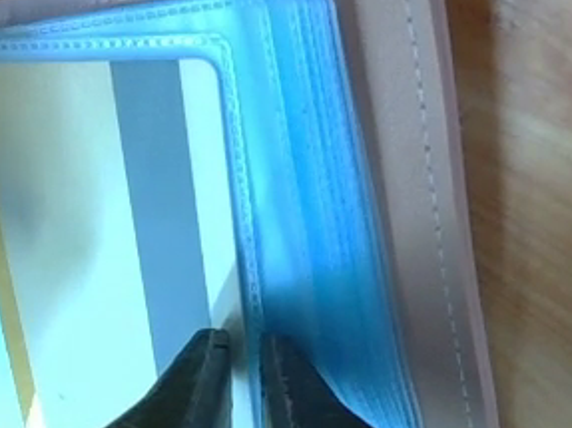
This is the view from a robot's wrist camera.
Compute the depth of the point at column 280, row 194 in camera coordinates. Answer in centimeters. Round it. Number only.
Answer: 13
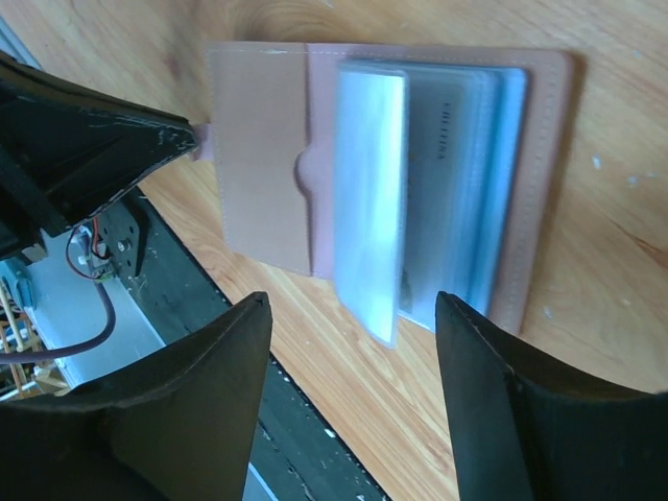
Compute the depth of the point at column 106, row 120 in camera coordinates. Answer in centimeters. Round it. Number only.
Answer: 21
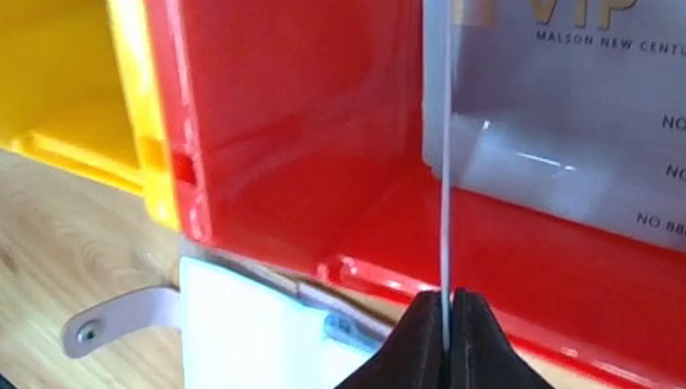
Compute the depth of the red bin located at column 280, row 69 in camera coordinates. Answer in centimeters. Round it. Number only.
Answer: 14
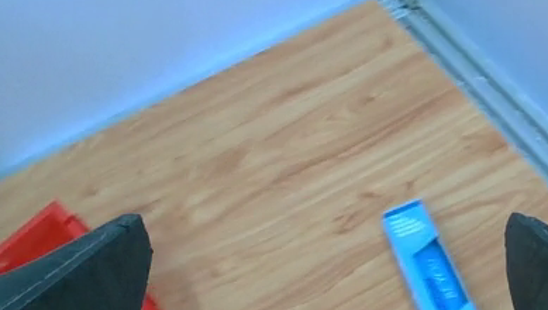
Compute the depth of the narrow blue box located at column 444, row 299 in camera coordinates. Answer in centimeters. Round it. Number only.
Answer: 45
